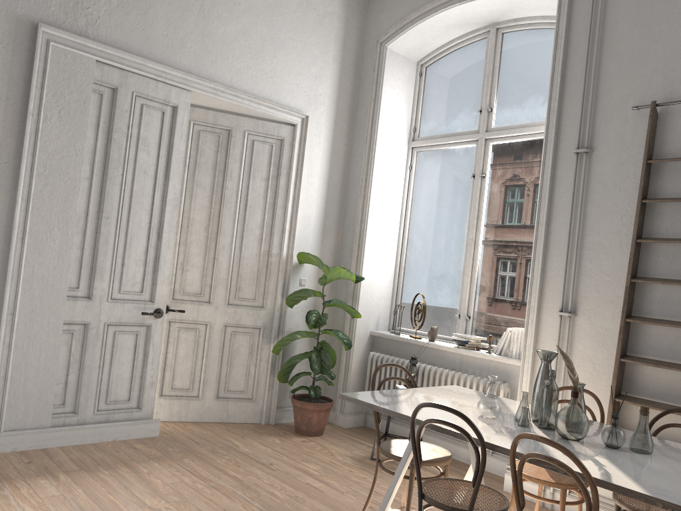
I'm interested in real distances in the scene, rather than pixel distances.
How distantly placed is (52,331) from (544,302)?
3549 mm

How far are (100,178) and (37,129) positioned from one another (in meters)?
0.54

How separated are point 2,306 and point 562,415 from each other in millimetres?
3532

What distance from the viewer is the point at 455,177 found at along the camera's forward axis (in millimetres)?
5644

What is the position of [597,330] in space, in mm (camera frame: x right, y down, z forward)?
(1744, 473, 4002)

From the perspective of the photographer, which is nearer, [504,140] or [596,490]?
[596,490]

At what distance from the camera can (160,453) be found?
4.35m

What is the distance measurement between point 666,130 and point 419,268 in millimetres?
2614

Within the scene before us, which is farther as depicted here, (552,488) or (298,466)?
(298,466)

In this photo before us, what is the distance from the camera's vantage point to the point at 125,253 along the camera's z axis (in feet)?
15.0

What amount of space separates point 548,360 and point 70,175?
11.3 feet

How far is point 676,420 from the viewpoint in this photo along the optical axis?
11.8ft

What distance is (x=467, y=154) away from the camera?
18.3ft

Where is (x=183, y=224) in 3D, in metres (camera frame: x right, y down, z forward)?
(-1.40, -0.32, 5.25)

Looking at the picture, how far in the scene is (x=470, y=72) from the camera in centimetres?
564

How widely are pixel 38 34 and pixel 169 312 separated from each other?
239 centimetres

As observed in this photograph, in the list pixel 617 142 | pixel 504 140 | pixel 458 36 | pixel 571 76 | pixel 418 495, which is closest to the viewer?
pixel 418 495

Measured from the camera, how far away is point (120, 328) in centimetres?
457

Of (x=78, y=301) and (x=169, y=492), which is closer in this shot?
(x=169, y=492)

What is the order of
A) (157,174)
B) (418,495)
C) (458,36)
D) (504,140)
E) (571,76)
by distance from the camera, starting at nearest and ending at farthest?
(418,495) < (571,76) < (157,174) < (504,140) < (458,36)

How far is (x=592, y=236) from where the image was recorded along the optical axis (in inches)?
161

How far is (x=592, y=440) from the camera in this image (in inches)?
114

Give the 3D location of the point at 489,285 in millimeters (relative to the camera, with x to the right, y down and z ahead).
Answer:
(1324, 218, 5253)
